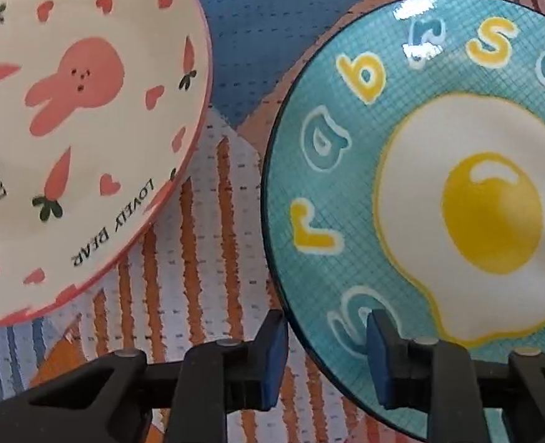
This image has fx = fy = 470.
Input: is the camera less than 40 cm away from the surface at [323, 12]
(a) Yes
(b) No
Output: a
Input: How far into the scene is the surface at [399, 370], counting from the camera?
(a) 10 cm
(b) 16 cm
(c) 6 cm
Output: a
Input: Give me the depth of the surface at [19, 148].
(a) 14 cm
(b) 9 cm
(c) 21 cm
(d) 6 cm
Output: c
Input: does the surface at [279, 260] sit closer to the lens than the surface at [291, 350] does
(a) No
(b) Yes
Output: b
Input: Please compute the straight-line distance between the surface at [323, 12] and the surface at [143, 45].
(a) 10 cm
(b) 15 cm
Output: a
